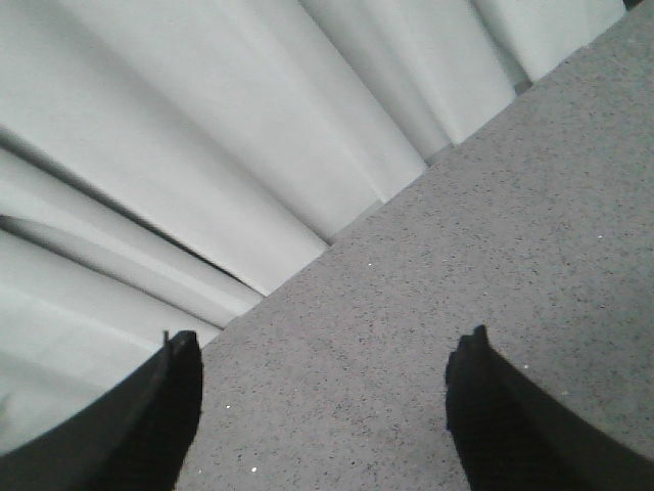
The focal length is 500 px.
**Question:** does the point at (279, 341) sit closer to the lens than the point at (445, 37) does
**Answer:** no

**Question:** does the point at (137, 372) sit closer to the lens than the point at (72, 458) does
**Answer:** no

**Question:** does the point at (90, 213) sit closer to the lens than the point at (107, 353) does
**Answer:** yes

